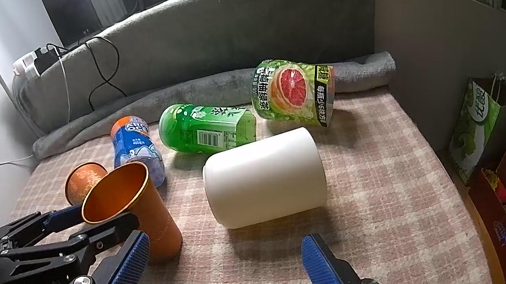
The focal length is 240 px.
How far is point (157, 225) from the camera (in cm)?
18.6
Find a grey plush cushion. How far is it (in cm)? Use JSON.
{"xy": [317, 15], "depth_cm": 29.1}
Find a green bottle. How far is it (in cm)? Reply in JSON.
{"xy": [188, 128], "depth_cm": 27.8}
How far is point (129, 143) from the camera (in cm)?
27.2
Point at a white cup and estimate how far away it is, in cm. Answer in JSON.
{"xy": [274, 177], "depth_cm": 17.5}
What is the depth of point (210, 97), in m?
0.37
